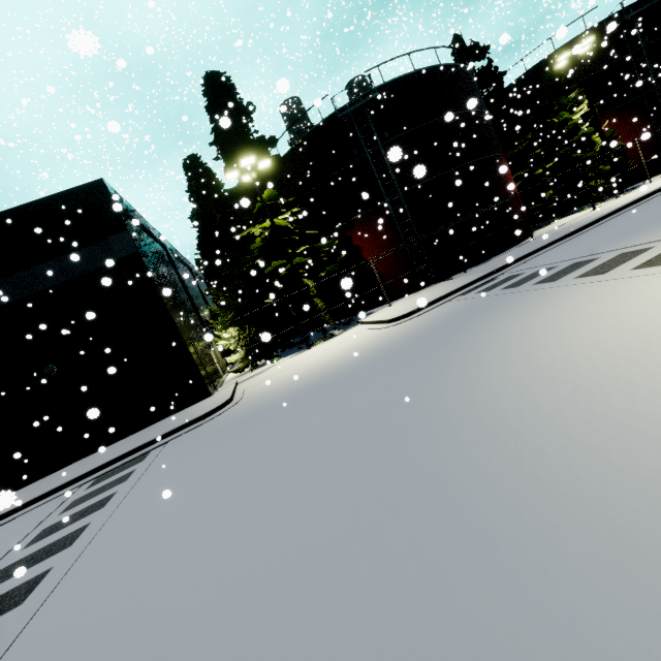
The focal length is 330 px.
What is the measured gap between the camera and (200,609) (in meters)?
3.33

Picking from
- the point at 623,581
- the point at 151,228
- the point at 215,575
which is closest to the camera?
the point at 623,581

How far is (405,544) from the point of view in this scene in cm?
300

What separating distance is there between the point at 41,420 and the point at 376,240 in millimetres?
19775

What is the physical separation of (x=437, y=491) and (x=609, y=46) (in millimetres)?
37181

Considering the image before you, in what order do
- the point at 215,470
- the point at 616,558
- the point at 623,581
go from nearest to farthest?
the point at 623,581, the point at 616,558, the point at 215,470

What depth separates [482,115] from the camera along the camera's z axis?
22266 mm

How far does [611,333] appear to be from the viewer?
5113 mm

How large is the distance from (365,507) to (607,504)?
2213mm

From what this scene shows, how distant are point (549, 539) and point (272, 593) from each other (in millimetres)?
2476

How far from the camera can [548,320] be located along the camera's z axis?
267 inches

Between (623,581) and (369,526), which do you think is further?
(369,526)

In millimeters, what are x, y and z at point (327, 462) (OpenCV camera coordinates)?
(-40, 2045, 5133)

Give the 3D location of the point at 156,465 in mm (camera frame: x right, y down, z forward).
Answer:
(-4924, 3814, 9352)

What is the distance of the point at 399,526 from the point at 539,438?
177 cm

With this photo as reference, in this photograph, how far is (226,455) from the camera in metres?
7.48

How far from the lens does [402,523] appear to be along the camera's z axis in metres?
3.27

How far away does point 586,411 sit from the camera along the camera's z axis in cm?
364

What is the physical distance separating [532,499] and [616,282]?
22.0ft

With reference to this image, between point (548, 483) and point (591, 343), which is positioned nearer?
point (548, 483)

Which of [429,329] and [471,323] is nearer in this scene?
[471,323]

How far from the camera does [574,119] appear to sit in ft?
81.8

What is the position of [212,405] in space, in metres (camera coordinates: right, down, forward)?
(-4.74, 3.00, 13.23)
